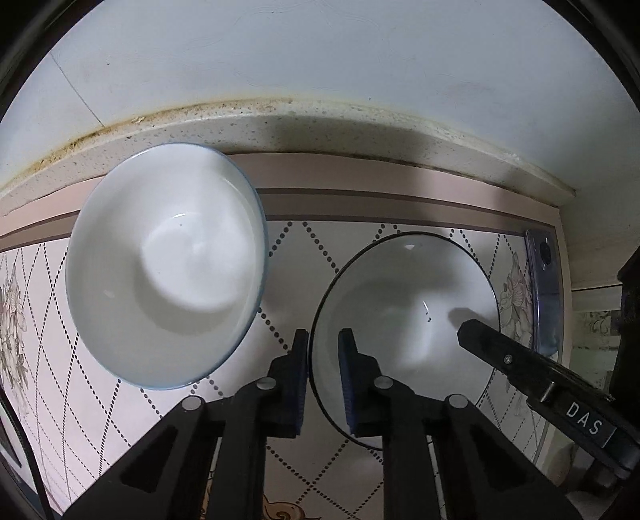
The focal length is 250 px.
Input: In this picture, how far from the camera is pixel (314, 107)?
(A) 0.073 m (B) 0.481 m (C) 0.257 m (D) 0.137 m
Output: D
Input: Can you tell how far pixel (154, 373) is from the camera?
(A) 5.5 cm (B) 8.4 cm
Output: B
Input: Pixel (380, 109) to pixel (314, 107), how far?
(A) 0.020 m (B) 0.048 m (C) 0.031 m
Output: B
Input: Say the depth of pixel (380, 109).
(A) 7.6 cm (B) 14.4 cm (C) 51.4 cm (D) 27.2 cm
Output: B
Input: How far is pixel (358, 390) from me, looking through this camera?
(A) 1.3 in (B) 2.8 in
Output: B
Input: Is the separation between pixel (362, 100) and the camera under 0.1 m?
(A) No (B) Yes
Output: A
